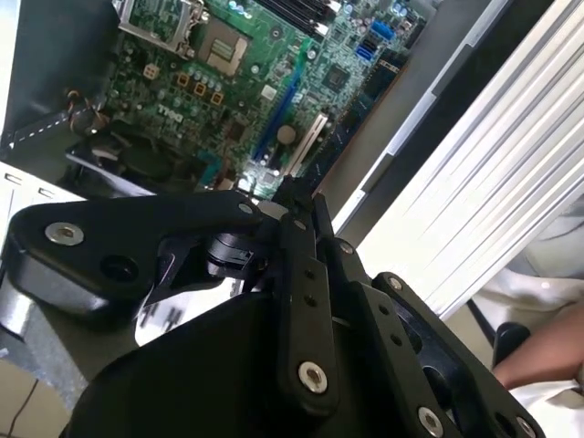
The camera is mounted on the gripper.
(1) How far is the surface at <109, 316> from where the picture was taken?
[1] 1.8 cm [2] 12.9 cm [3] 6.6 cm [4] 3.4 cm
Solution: 3
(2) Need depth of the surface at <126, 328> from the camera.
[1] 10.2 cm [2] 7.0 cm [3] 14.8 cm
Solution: 2
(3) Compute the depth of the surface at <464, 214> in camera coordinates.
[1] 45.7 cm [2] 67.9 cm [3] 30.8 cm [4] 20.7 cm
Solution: 1
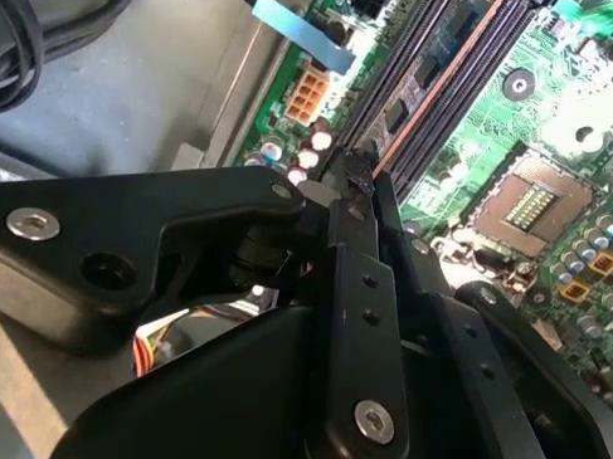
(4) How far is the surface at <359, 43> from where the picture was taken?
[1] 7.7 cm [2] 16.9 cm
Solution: 2
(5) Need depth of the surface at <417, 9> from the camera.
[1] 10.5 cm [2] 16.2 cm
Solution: 2
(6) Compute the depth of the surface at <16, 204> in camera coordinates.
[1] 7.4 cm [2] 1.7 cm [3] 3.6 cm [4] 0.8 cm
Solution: 1
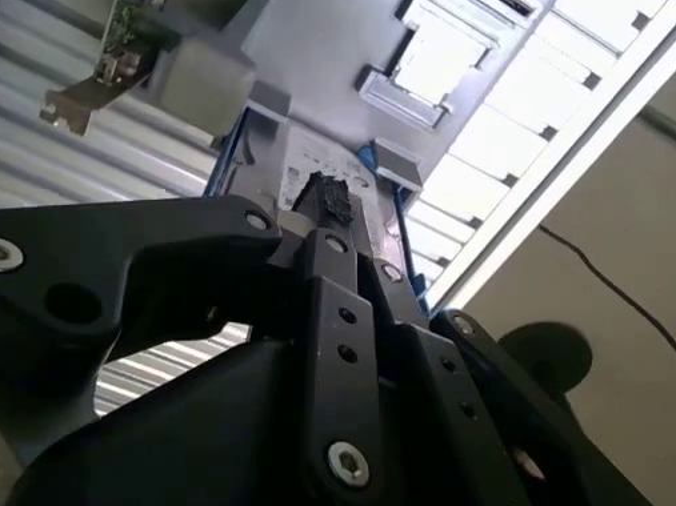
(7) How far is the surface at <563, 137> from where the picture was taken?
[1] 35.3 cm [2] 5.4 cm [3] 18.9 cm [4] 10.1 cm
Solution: 1
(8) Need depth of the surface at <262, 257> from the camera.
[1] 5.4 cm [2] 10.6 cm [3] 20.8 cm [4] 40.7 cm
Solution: 2
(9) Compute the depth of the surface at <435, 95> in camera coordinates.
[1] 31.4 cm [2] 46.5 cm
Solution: 1
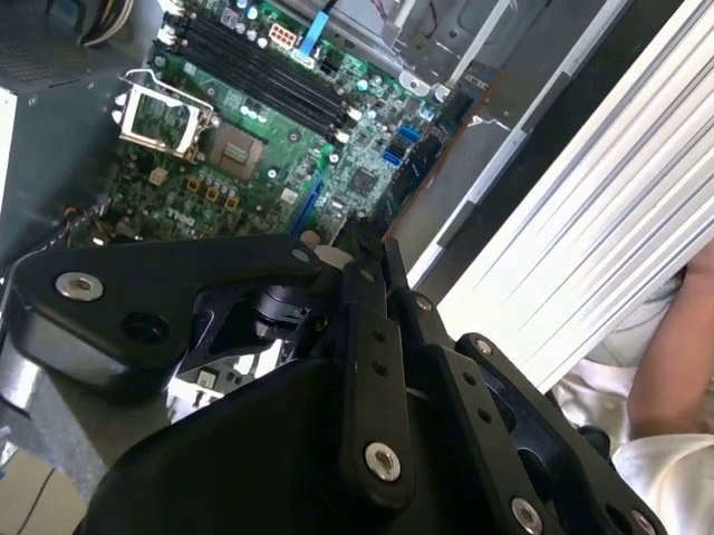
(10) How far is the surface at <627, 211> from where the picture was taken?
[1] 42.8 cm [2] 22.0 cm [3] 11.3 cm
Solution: 1
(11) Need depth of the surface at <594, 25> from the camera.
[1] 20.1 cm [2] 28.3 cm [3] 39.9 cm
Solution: 1
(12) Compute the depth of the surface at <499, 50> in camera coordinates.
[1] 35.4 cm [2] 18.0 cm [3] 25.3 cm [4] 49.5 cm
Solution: 1
